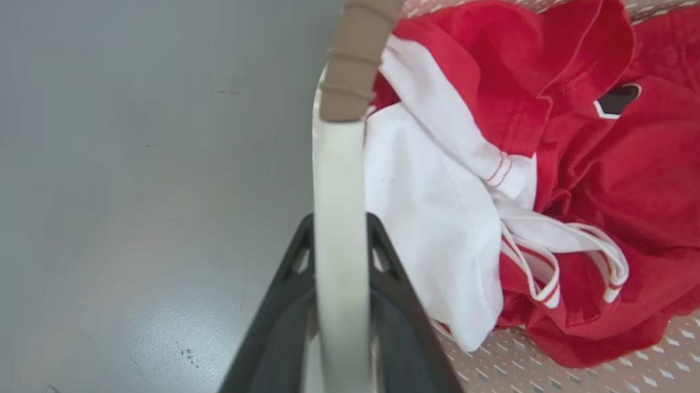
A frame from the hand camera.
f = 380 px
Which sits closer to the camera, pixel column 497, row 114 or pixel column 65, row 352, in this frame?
Pixel column 497, row 114.
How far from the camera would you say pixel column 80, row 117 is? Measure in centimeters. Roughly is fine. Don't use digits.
Twenty centimetres.
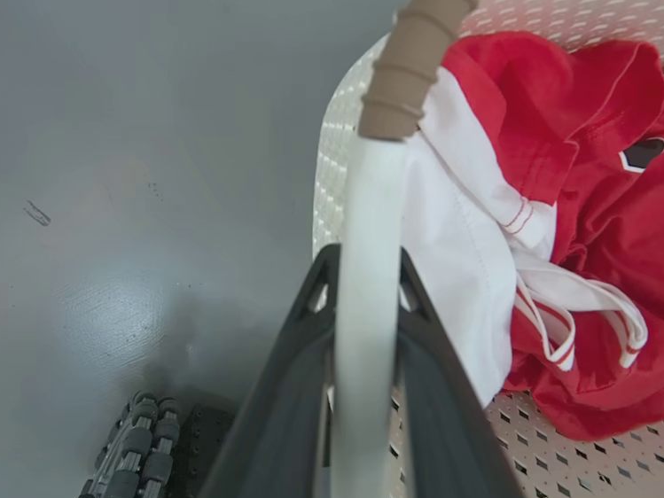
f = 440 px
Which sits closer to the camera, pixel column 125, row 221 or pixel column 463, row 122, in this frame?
Pixel column 463, row 122.
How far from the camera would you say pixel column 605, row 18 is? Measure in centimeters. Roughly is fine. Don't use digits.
Seventeen centimetres.
